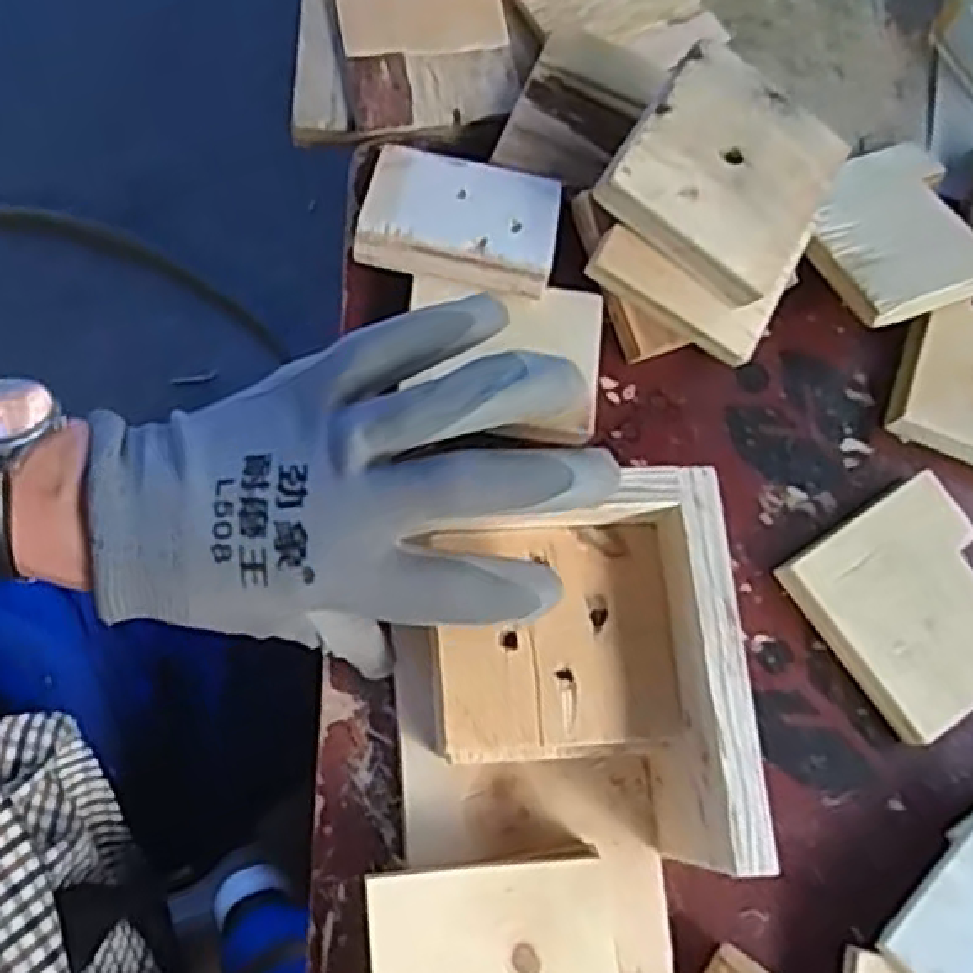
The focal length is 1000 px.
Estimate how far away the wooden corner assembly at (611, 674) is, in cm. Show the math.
Edges: (662, 465), (665, 859)
Real size ~ 15.3 cm
Apparent size = sqrt((665 - 662)**2 + (859 - 465)**2) = 394 px
Distance = focal length * real size / apparent size = 1000 * 15.3 / 394 = 38.8 cm
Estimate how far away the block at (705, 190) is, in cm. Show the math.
Edges: (637, 121), (804, 244)
Real size ~ 9.4 cm
Apparent size = sqrt((804 - 637)**2 + (244 - 121)**2) = 207 px
Distance = focal length * real size / apparent size = 1000 * 9.4 / 207 = 45.4 cm
